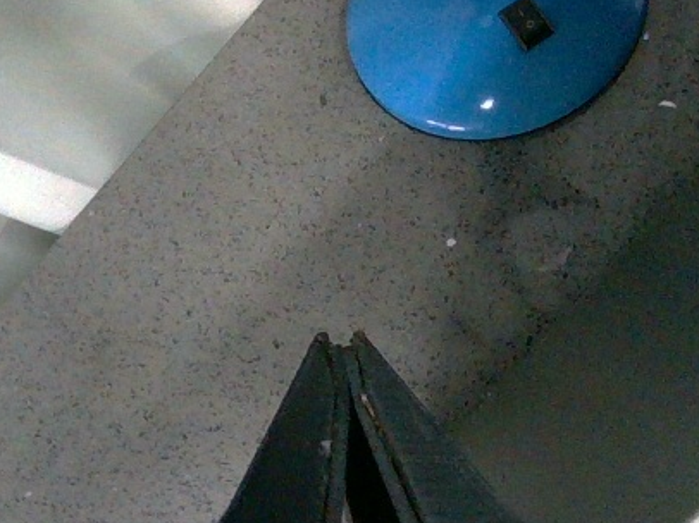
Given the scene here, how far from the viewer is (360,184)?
0.343 metres

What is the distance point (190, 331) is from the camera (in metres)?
0.353

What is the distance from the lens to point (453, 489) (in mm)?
73

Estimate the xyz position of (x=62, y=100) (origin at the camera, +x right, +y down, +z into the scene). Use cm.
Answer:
(-15.1, -8.5, 34.3)

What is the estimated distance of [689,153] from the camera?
0.302 meters

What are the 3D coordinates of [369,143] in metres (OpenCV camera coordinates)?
(0.009, -0.060, 0.347)

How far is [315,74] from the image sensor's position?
0.366 metres

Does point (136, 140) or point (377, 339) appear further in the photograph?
point (136, 140)

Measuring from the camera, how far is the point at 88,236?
387mm

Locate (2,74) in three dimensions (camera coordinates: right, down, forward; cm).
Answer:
(-16.5, -8.9, 30.6)

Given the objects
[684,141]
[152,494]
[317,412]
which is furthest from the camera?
[152,494]

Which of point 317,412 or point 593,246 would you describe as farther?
point 593,246

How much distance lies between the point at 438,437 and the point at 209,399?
0.277 metres

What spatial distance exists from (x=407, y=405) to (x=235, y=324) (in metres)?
0.269

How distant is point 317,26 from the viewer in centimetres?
37.4

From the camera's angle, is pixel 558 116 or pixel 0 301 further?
pixel 0 301

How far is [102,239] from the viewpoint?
383 mm

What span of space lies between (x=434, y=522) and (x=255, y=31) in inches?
14.14

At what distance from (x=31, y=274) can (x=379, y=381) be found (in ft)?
1.195

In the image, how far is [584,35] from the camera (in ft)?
1.018

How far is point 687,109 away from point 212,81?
23.9 cm

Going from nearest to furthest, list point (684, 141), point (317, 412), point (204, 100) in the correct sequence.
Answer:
point (317, 412), point (684, 141), point (204, 100)

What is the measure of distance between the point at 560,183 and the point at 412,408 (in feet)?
0.824
